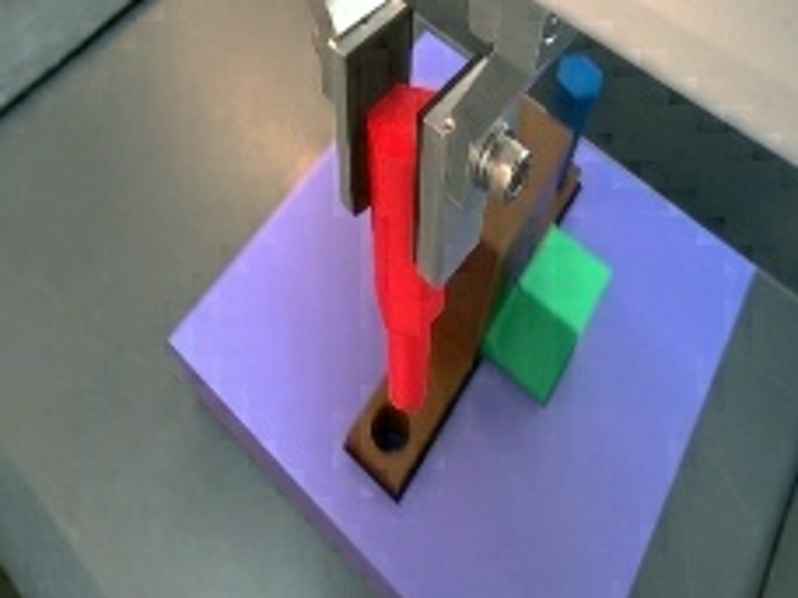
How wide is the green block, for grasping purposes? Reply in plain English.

Probably around 3.2 centimeters.

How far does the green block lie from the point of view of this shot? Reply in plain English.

Estimated at 23.8 centimeters.

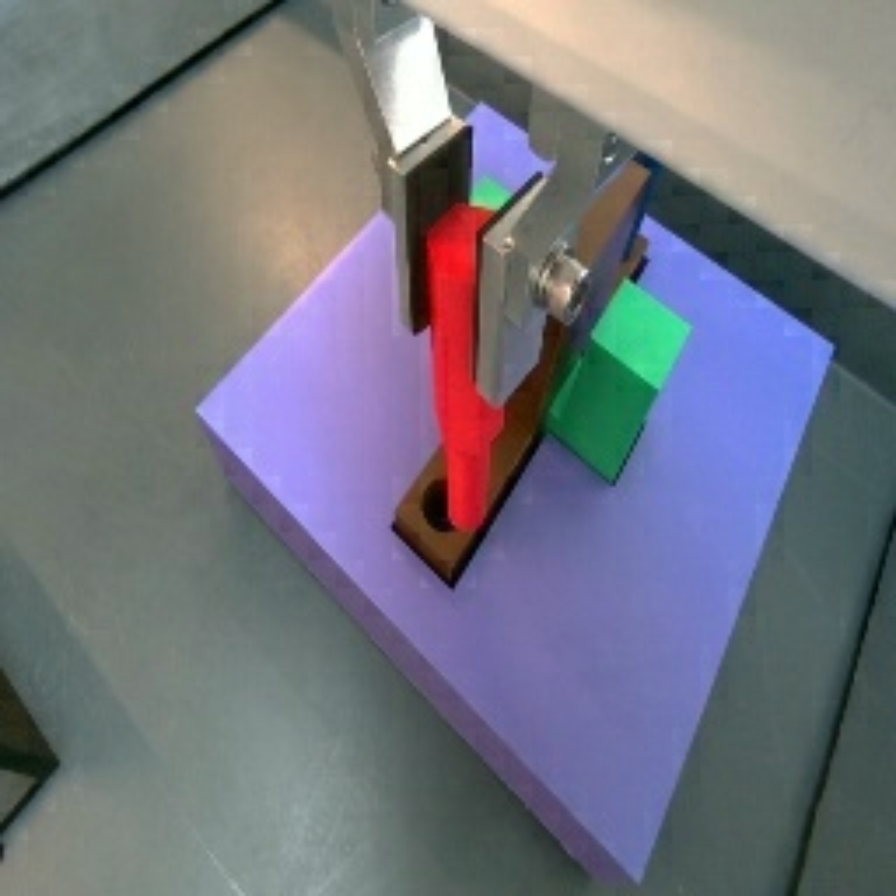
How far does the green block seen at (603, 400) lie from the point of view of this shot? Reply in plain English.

Estimated at 22.1 centimeters.

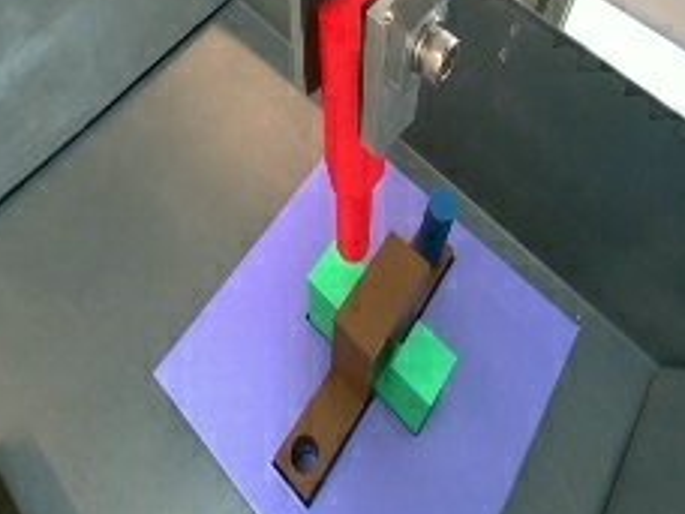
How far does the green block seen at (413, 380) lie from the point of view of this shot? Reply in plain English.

Estimated at 28.7 centimeters.

